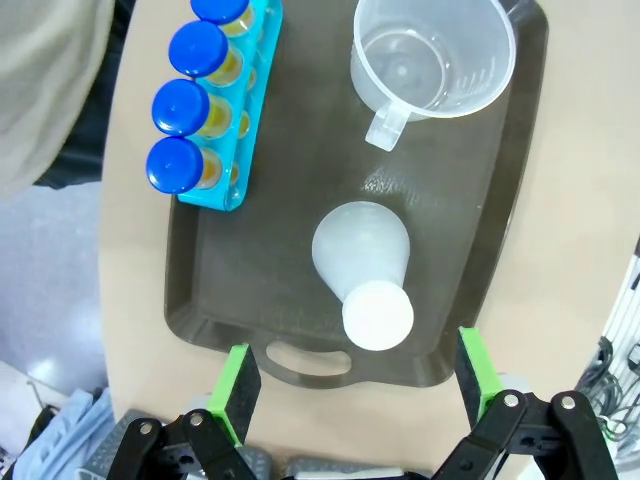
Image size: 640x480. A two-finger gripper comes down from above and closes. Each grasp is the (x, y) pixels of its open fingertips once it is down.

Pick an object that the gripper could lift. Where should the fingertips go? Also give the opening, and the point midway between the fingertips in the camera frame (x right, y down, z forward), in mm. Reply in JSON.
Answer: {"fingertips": [[319, 293], [415, 266]], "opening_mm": 58, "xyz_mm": [26, 20, 211]}

